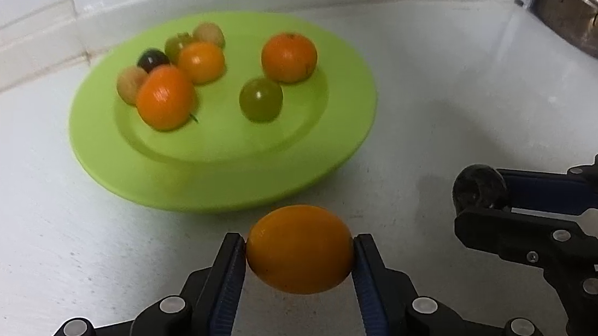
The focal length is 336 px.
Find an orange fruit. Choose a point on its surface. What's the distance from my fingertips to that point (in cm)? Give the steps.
Where the fingertips would meet: pixel (297, 244), depth ≈ 13.1 cm
Orange fruit: pixel (299, 248), depth ≈ 10.5 cm
Ahead = object depth − fingertip depth = 10.5 − 13.1 = -2.6 cm
Right of the fingertips ≈ 0.1 cm
Down from the fingertips ≈ -0.5 cm
Straight-line distance = √(ahead² + right² + down²) = √((-2.6)² + 0.1² + (-0.5)²) = 2.6 cm
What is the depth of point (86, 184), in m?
0.179
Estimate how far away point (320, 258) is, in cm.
10.6
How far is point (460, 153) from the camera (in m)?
0.216
